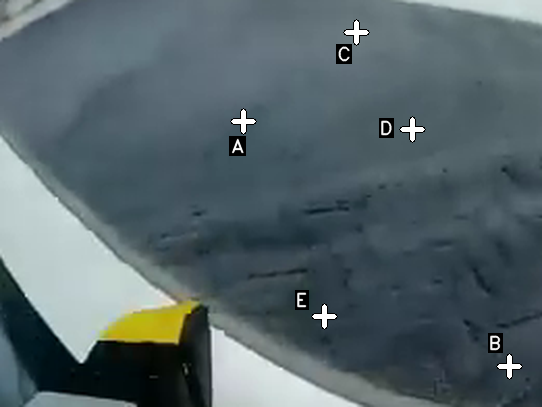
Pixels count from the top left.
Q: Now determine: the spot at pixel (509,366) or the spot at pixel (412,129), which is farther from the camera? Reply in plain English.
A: My answer is the spot at pixel (412,129).
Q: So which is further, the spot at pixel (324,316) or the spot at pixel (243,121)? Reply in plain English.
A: The farther one is the spot at pixel (243,121).
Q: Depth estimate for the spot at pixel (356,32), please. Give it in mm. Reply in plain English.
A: Its depth is about 328 mm.
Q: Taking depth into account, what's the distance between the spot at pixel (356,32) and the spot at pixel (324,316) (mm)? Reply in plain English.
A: They're about 252 mm apart.
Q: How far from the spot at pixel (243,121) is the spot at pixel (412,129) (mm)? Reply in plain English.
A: Straight line: 98 mm.
